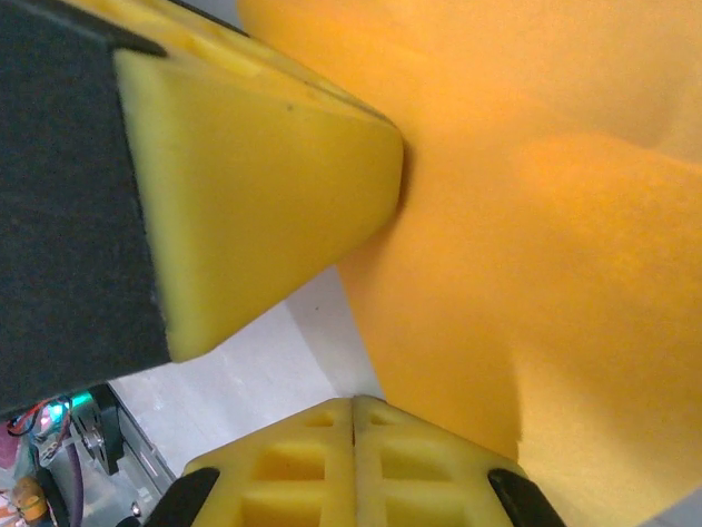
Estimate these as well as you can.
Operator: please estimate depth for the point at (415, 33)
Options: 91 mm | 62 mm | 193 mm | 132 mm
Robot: 62 mm
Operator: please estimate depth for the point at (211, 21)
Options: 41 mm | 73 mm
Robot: 73 mm
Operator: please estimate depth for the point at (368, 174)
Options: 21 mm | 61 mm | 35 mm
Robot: 61 mm
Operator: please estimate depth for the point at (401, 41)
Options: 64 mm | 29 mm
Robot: 64 mm
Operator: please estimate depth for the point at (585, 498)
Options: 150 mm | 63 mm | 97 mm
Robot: 63 mm
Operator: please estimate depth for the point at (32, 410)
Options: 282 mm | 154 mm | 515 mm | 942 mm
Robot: 282 mm
